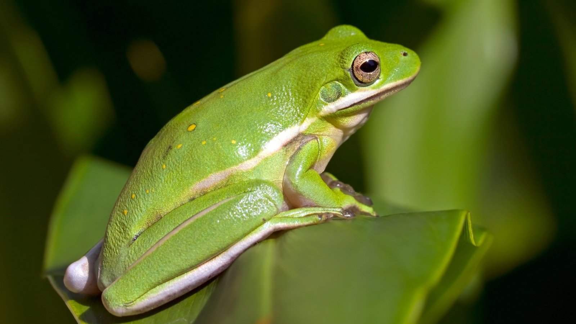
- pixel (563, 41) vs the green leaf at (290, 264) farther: pixel (563, 41)
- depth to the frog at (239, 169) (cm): 9.4
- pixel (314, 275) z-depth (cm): 7.1
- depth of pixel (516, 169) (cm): 11.9
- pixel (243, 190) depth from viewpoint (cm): 9.1
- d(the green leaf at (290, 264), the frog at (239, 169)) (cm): 2.3
